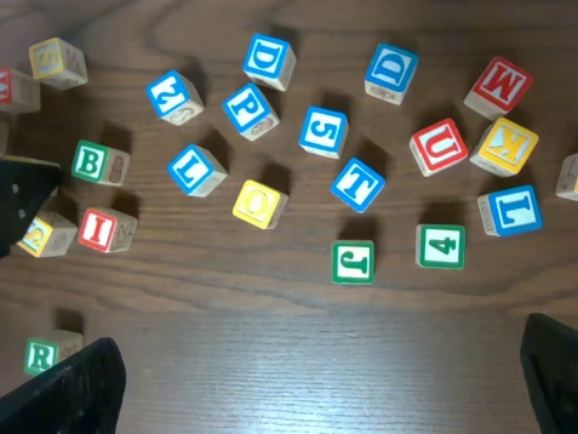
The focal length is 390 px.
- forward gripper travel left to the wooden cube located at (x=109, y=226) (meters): 0.21
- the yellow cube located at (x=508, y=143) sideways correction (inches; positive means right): 5
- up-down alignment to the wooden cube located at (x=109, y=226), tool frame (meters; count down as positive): 0.07
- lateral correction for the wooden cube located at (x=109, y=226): left
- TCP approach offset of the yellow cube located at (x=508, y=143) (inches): 8
